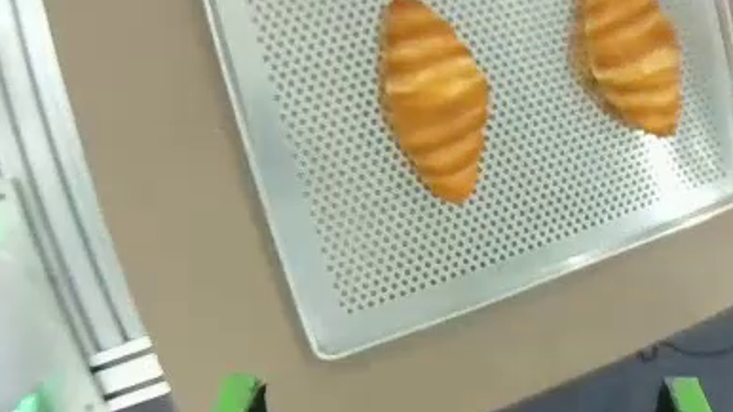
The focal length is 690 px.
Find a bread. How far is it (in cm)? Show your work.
Position in the image: (433, 84)
Edges: (433, 12), (433, 192)
Apparent size = 192 - 12 = 180 px
Physical size ≈ 12.3 cm
Depth = focal length × physical size / apparent size = 690 × 12.3 / 180 = 47.1 cm
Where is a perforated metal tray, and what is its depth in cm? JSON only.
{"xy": [382, 261], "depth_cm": 49.5}
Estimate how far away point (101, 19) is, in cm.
41.6
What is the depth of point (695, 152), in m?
0.565
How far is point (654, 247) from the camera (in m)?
0.565
